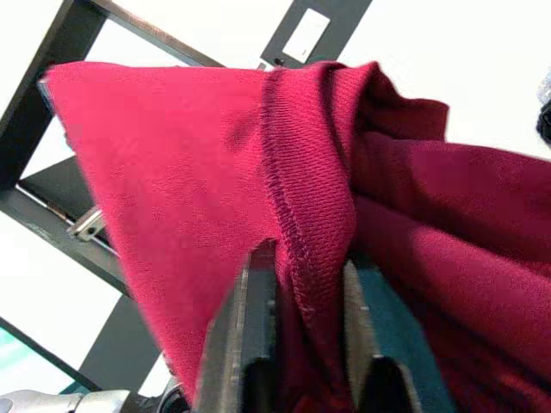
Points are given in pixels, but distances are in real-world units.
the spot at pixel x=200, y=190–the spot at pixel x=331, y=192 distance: 52 mm
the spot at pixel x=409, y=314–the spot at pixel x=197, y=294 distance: 53 mm
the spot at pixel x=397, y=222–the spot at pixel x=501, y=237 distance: 28 mm
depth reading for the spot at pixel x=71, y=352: 1056 mm
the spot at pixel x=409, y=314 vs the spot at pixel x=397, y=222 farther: The spot at pixel x=397, y=222
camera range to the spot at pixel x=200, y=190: 120 mm
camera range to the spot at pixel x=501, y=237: 97 mm
